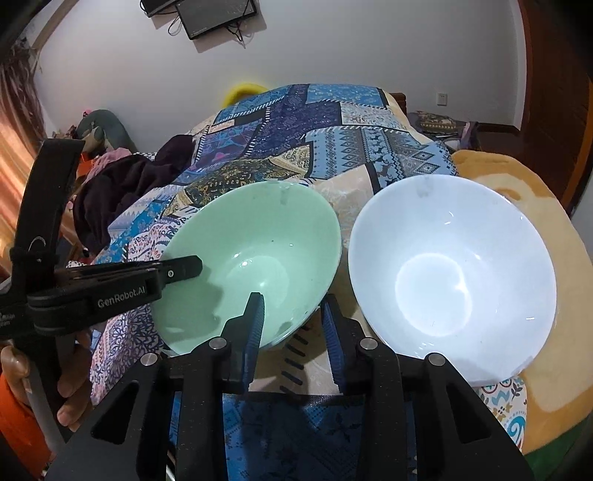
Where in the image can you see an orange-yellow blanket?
(537, 222)

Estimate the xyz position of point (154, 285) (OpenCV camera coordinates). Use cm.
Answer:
(-7.9, 2.3, 11.6)

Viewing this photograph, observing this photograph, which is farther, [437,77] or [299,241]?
[437,77]

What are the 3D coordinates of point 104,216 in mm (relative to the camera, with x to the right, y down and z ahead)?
(-541, -86, 503)

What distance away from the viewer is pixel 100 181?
0.506 metres

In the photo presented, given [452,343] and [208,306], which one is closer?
[452,343]

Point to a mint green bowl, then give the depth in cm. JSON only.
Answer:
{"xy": [259, 236], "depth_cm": 17.6}

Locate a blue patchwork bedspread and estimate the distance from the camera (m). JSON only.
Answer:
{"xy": [333, 122], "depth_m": 0.355}

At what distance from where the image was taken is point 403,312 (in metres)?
0.130

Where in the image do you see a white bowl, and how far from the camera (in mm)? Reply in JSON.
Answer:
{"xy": [444, 259], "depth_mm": 141}

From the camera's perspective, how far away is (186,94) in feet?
3.343

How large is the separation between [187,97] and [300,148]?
116.5 cm

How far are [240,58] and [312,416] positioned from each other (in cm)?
137.0

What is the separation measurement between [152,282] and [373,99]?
556 millimetres

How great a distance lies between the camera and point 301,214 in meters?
0.162

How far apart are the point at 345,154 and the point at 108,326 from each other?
15.90 inches

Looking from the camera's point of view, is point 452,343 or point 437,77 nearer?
point 452,343

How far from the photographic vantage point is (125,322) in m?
0.193

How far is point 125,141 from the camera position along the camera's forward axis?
1073 millimetres

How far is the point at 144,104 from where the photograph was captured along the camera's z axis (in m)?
1.015

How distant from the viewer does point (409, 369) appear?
0.063m
